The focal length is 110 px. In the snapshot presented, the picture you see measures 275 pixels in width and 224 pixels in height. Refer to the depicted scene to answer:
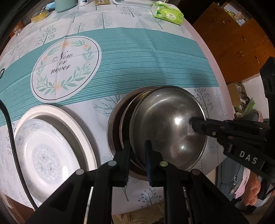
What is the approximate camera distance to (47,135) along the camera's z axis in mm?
137

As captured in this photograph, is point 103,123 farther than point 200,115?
Yes

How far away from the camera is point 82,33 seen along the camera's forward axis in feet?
0.667

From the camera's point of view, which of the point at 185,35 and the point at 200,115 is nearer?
the point at 200,115

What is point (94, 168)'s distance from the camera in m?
0.152

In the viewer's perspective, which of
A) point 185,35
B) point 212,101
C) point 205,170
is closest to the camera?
point 205,170

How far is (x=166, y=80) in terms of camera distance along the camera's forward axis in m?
0.234

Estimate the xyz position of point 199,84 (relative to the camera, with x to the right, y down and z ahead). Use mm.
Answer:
(187, -96, 265)

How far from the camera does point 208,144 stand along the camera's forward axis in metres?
0.240

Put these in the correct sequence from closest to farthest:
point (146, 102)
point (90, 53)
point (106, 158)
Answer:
point (146, 102) → point (106, 158) → point (90, 53)

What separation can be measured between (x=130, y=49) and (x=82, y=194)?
28.2cm

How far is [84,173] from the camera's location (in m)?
0.063

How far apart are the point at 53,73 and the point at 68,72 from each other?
0.139ft

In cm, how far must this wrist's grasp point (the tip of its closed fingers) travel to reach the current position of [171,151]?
4.7

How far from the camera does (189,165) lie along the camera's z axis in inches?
4.67

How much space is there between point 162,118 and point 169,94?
0.032 meters

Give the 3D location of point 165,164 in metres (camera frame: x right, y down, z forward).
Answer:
(0.022, 0.036, 0.073)

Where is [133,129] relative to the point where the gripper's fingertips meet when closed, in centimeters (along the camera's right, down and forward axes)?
(-0.4, -2.1, -2.0)

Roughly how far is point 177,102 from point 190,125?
0.125 feet

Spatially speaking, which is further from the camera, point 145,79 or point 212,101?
point 212,101

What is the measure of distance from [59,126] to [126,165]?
0.494ft

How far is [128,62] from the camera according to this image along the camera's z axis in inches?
8.61

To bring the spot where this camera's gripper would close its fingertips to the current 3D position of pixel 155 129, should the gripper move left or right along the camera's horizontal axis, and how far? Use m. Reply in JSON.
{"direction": "right", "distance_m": 0.023}

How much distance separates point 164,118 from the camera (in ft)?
0.434

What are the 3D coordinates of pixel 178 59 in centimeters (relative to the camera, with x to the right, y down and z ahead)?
(12.4, -16.9, 26.1)

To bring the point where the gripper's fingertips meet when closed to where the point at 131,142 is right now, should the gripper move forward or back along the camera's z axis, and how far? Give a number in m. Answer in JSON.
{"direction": "back", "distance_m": 0.024}

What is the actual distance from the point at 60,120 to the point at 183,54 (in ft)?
1.212
